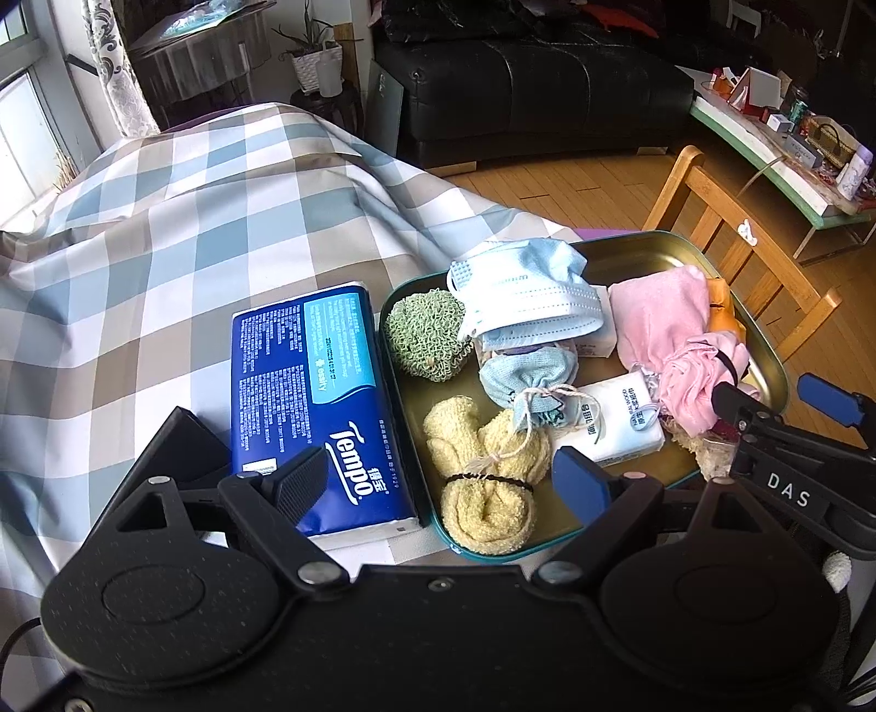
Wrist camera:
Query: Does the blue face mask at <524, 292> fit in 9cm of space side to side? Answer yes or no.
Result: Yes.
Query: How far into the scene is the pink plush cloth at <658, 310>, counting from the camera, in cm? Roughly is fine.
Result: 26cm.
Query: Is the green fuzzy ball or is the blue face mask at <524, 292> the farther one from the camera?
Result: The green fuzzy ball.
